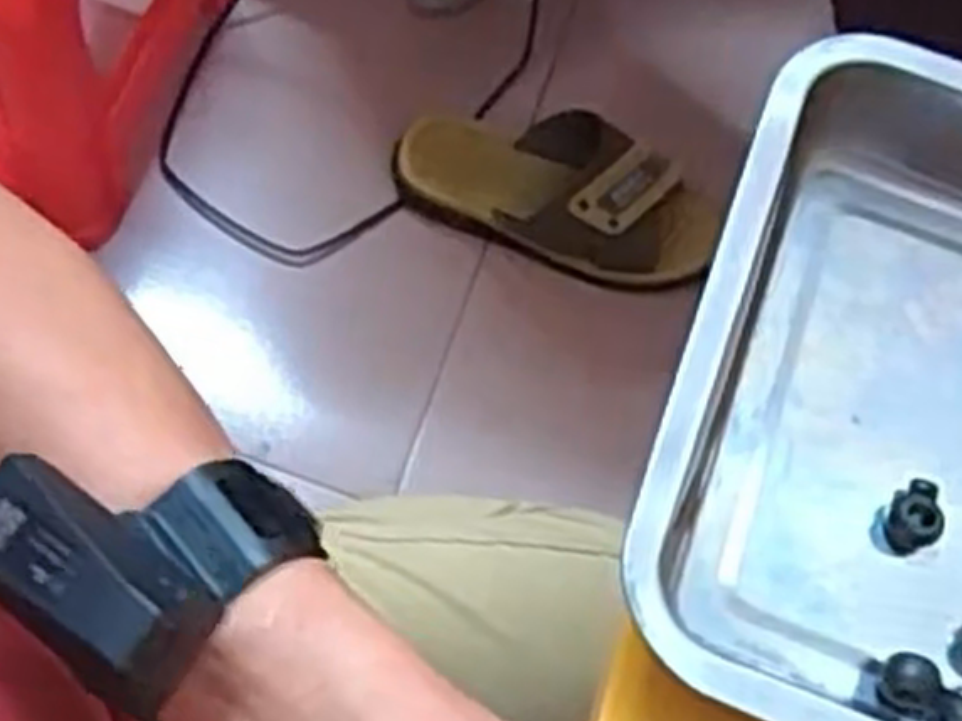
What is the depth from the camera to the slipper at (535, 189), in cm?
100.5
